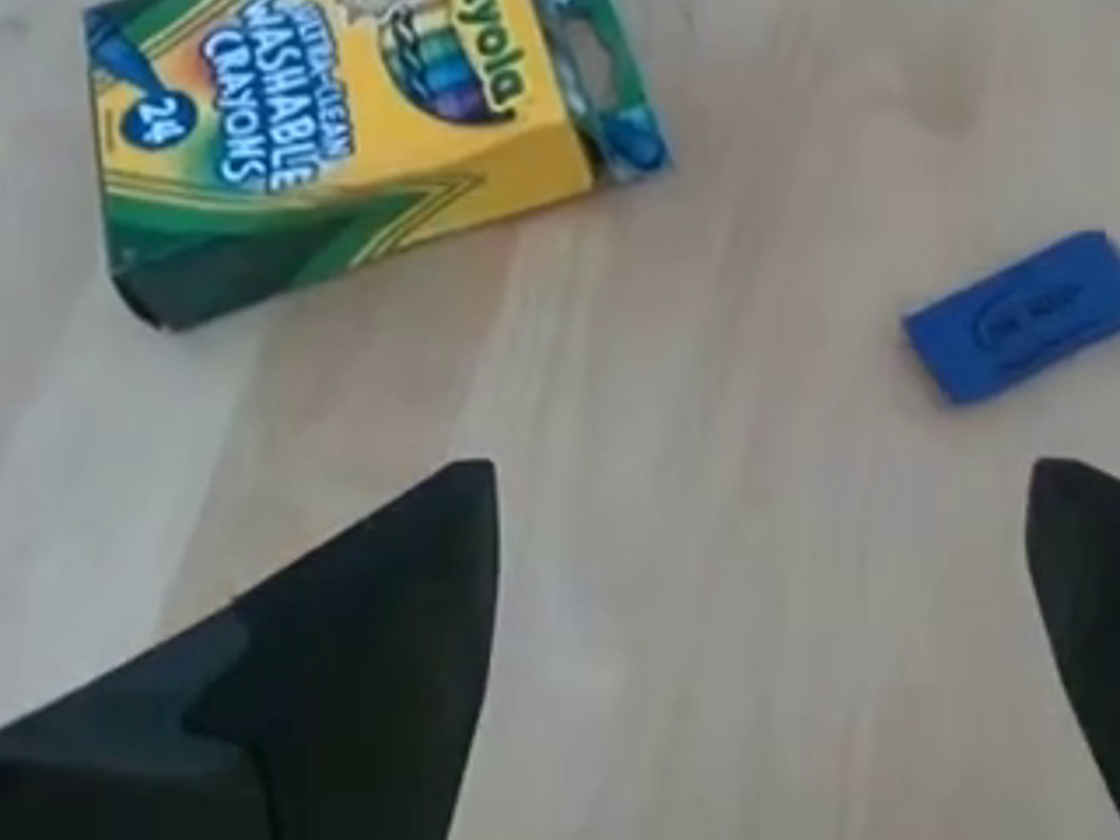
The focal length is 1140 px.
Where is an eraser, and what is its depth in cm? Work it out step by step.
Location: (1034, 316)
Opposite edges: (1004, 266), (1053, 363)
Apparent size = sqrt((1053 - 1004)**2 + (363 - 266)**2) = 109 px
True size ~ 2.2 cm
Depth = focal length * true size / apparent size = 1140 * 2.2 / 109 = 23.0 cm
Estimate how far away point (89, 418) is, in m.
0.241
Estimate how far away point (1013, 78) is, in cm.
25.7
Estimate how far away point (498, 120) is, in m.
0.227
